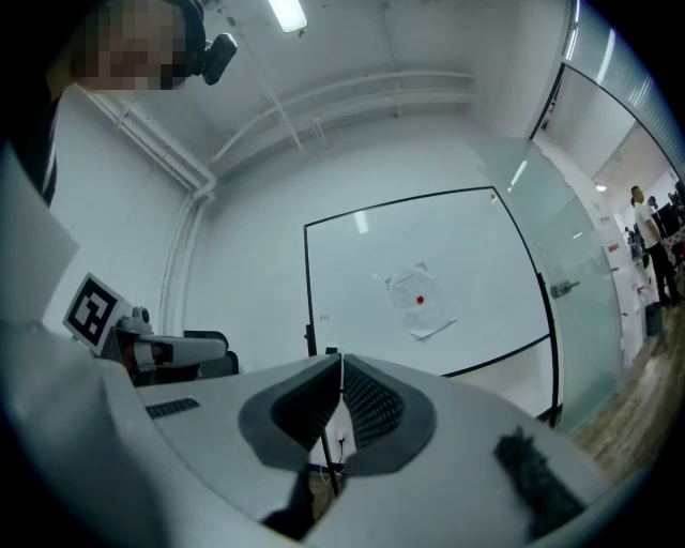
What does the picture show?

A fisheye view past a gripper's dark jaws shows a white room with a framed whiteboard, a glass door and people in the area beyond.

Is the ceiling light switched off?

No, the ceiling light is on.

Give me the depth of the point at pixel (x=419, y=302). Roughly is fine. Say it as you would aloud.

sixty-five centimetres

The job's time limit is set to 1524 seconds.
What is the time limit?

The time limit is 1524 seconds.

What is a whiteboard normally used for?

It is used for writing and drawing with erasable markers.

